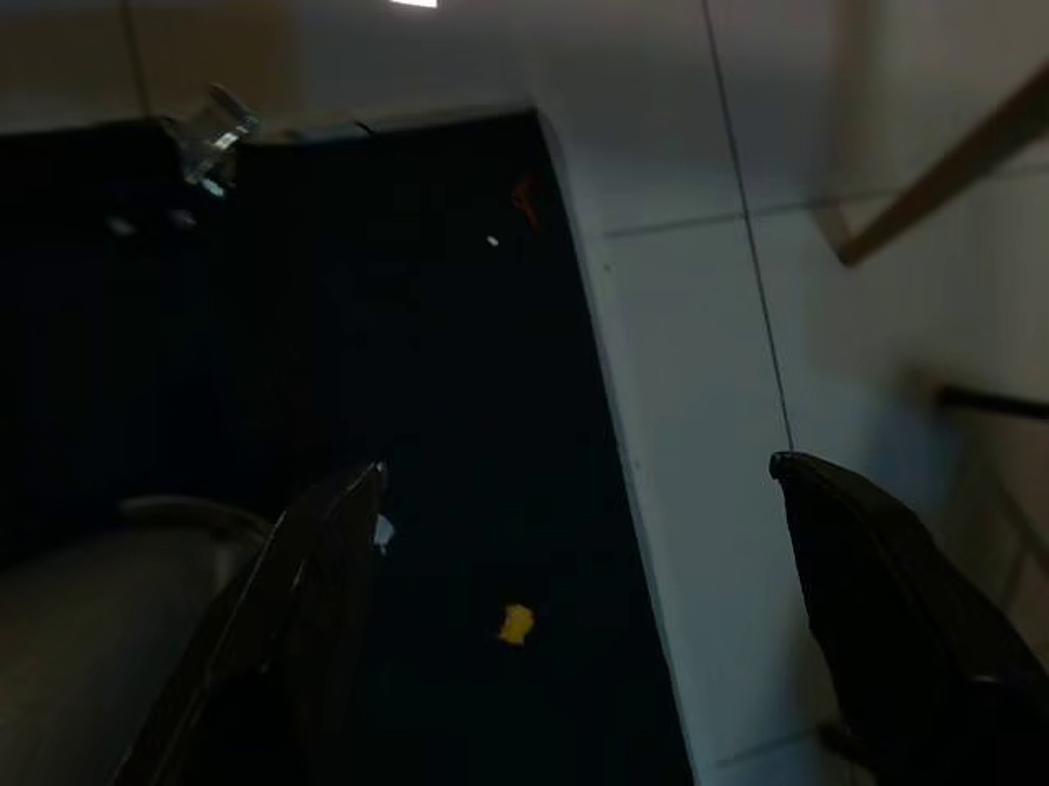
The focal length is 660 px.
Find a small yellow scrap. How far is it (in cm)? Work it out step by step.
Pixel: (518, 621)
Endpoints: (512, 644), (522, 606)
Span in the image = √((522 − 512)² + (644 − 606)²) = 39 px
Real span ≈ 3.5 cm
Depth = focal length × real span / span in the image = 660 × 3.5 / 39 = 59.2 cm
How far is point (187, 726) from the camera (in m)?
0.063
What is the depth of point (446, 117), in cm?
60.4
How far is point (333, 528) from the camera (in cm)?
8.7
